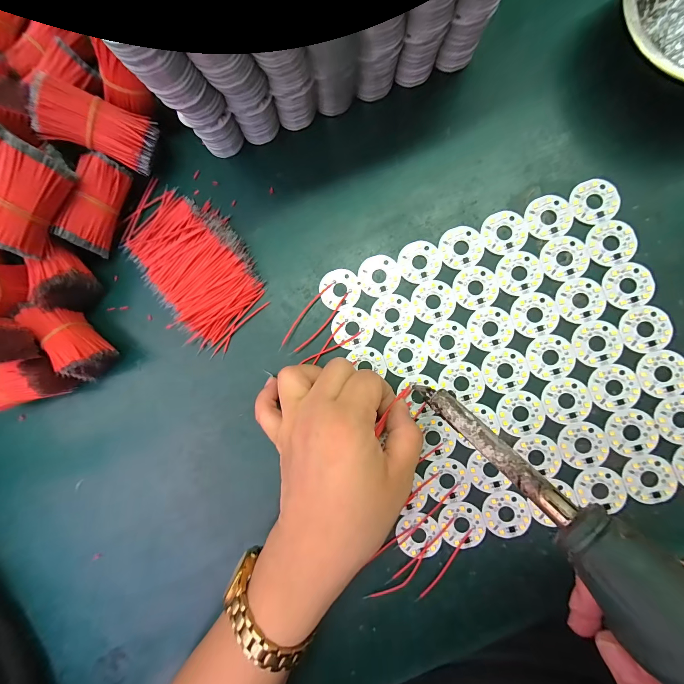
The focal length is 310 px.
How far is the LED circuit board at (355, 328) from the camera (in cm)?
22.8
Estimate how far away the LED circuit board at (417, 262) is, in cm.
22.3
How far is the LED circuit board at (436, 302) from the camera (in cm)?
22.1
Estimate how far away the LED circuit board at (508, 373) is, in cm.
21.2
